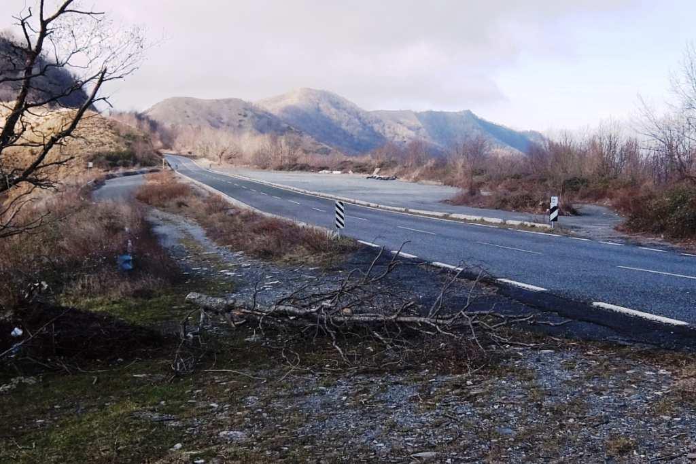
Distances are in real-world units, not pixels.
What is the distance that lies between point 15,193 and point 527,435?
1802 cm

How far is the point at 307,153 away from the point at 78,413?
7262 centimetres

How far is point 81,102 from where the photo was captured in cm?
718

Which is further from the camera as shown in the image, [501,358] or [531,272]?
[531,272]

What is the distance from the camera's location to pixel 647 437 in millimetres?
3742

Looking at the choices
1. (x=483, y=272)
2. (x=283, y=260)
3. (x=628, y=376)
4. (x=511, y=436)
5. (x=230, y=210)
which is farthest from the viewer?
(x=230, y=210)

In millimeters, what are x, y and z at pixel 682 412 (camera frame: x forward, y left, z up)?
(4086, -2422, -1303)

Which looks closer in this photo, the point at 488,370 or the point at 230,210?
the point at 488,370

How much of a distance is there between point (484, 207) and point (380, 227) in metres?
8.49

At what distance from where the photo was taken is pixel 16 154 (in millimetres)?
9430

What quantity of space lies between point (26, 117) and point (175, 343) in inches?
132

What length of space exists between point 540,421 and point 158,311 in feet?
19.6

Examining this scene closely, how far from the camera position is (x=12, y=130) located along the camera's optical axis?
603 cm

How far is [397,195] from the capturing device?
1252 inches

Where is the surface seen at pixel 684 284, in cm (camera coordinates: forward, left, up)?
(890, -530, -82)

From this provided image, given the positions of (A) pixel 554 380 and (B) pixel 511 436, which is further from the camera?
(A) pixel 554 380

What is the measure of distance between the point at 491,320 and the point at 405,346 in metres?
1.41

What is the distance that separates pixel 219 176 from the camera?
51.0 metres

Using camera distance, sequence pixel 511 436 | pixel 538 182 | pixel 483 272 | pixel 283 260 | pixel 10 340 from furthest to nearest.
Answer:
pixel 538 182 > pixel 283 260 > pixel 483 272 > pixel 10 340 > pixel 511 436

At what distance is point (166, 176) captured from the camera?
42125 mm

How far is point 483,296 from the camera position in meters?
8.30

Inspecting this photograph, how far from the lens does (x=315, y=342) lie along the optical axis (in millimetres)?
6359

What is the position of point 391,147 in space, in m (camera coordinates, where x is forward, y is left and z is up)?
(62.44, -4.85, 9.32)
